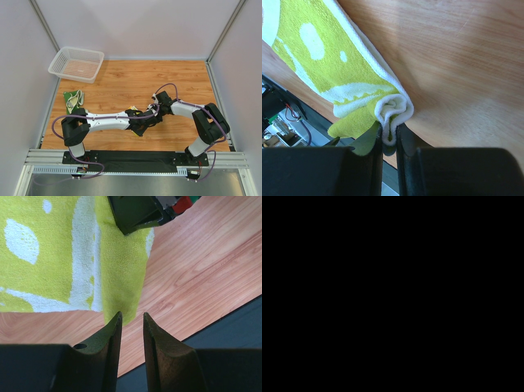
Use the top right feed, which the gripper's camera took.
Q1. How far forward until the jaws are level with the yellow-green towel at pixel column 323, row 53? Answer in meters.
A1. That'd be 0.040 m.

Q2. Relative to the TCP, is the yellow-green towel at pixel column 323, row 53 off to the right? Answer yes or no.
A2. no

